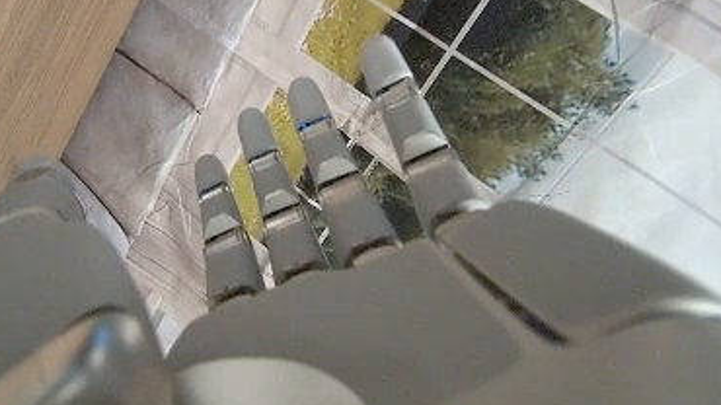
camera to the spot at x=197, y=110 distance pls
17.8 inches
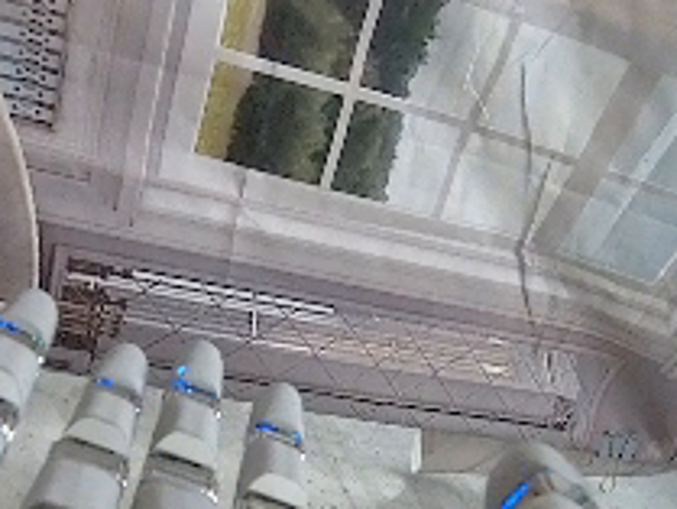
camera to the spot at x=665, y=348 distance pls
33.1 inches
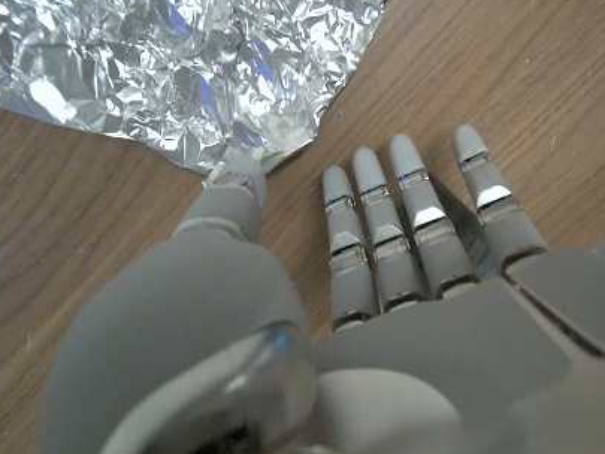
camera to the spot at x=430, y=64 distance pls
7.3 inches
